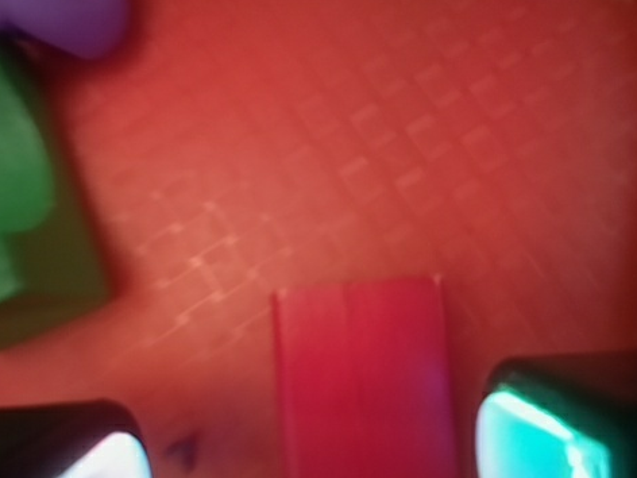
Looking at this photo, is the red block at pixel [367, 432] or point [262, 105] farther from where the picture was taken? Tell me briefly. -> It would be point [262, 105].
How much extra distance from the camera does point [253, 62] have compared with point [0, 338]? Tell me briefly. -> Looks like 2.1 cm.
What's the straight distance from point [297, 96] over to the red block at pixel [367, 432]? Tell me briefly. -> The distance is about 6.7 cm.
What depth would a depth sensor at the camera report for point [176, 27]? Tell me briefly. -> That's 9.9 cm.
